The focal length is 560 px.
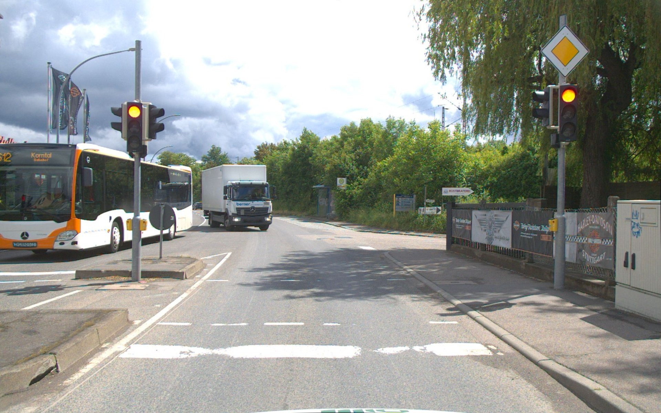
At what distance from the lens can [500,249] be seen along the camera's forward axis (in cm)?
1290

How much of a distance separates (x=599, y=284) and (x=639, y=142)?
15.9 meters

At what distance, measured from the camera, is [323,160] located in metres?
55.5

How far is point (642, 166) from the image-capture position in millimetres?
23259

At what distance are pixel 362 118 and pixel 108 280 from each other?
4334cm

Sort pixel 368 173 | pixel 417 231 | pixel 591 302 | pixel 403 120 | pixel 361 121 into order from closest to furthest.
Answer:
pixel 591 302 → pixel 417 231 → pixel 403 120 → pixel 368 173 → pixel 361 121

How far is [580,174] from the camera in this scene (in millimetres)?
21122

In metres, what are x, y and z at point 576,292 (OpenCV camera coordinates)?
(3.75, 1.32, 8.67)

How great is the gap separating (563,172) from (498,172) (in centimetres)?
1583

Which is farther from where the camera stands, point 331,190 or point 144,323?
point 331,190

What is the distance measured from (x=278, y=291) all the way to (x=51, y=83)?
2406 cm

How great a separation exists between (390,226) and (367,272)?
23.7 m

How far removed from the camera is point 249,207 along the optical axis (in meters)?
30.0

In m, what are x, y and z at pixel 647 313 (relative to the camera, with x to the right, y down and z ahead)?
(3.81, 1.29, 6.79)

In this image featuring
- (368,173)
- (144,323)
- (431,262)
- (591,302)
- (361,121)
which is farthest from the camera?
(361,121)

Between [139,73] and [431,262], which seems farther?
[431,262]

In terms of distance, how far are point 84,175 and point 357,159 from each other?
3407 cm

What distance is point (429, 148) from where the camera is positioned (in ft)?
118

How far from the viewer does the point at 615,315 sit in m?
6.87

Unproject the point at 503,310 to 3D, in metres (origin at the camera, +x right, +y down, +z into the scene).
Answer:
(2.27, 1.39, 7.53)

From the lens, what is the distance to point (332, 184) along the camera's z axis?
46634 mm

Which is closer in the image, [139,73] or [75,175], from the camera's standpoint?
[139,73]

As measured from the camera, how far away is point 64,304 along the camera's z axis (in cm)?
813
